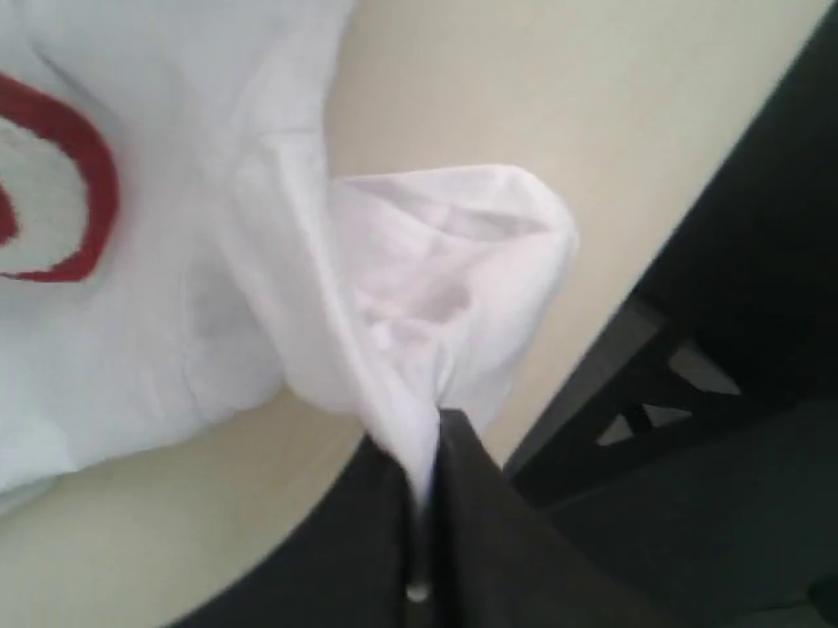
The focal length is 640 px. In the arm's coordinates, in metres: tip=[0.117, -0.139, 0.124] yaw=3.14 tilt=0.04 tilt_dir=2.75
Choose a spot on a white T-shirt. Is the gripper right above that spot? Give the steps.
White T-shirt: at (434, 261)
Going straight down, the gripper lands at: (409, 248)
Gap right in the picture ≈ 0.009 m
Gap up in the picture ≈ -0.004 m
Picture right, in the arm's axes = (cos(yaw), sin(yaw)) = (cos(3.14), sin(3.14)) = (-1.000, 0.002)
Picture up, in the arm's axes = (-sin(yaw), cos(yaw)) = (-0.002, -1.000)
Move = gap right × picture right + gap up × picture up = 0.009 × (-1.000, 0.002) + (-0.004) × (-0.002, -1.000) = (-0.009, 0.004) m
Target = tip + move = (0.117, -0.139) + (-0.009, 0.004) = (0.108, -0.135) m
Length of the move = √((-0.009)² + 0.004²) = 0.010 m
Lined up (within 0.02 m)? 0.010 < 0.02, so yes
